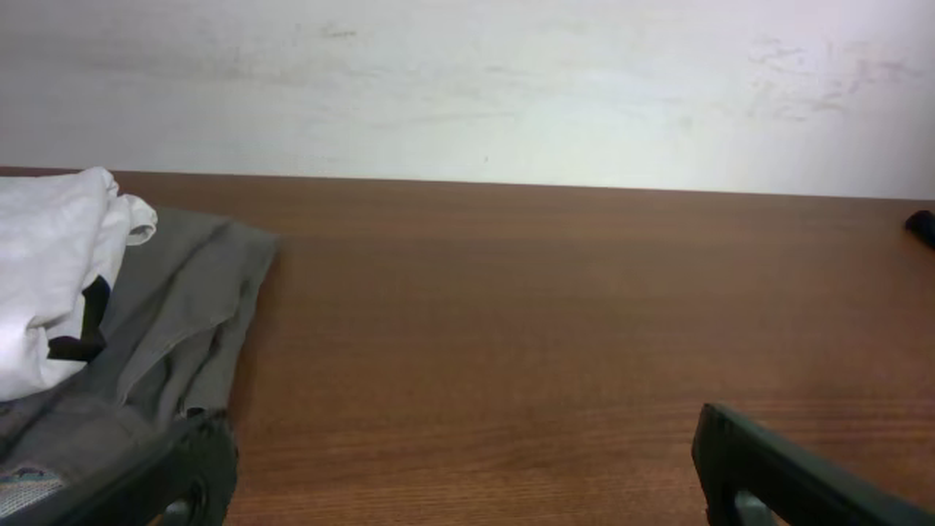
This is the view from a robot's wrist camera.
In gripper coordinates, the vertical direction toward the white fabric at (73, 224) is down.
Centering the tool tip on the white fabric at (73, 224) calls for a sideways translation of 25 centimeters left.
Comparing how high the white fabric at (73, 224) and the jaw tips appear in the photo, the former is higher.
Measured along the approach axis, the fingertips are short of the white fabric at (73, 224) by 21 centimeters.
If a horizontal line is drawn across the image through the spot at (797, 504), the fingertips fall above it.
